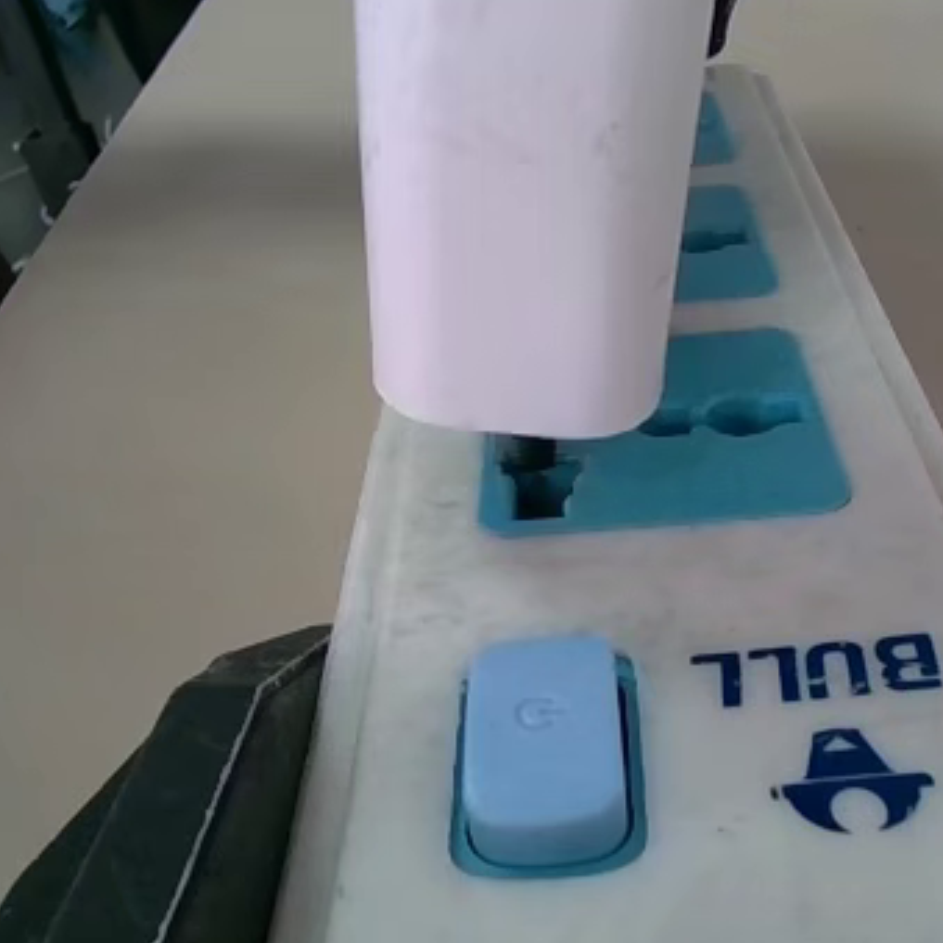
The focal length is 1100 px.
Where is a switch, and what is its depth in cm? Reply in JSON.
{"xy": [541, 744], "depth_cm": 7.1}
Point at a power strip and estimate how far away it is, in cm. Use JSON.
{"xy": [888, 872], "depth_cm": 6.7}
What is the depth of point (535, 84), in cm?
7.1
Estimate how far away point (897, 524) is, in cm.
9.0
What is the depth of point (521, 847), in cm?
6.8
